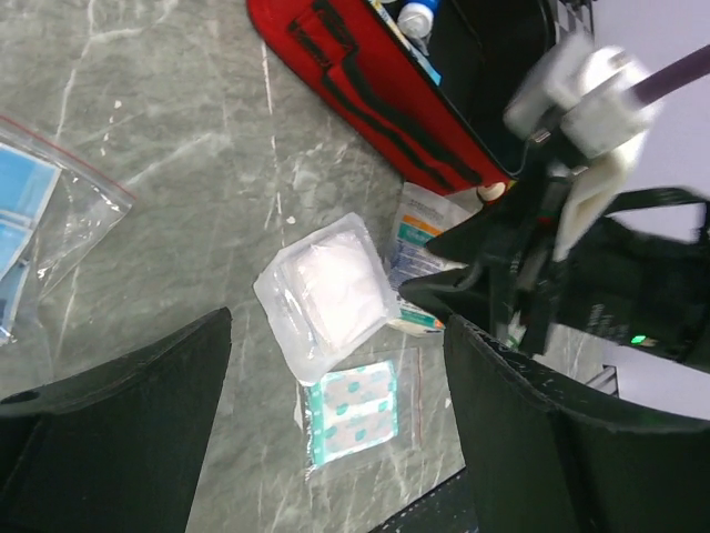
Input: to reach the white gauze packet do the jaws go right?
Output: no
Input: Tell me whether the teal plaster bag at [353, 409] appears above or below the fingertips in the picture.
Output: below
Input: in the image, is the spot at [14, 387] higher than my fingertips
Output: no
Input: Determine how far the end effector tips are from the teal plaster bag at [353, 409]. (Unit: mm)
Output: 214 mm
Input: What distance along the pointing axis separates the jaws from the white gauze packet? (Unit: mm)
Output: 112 mm
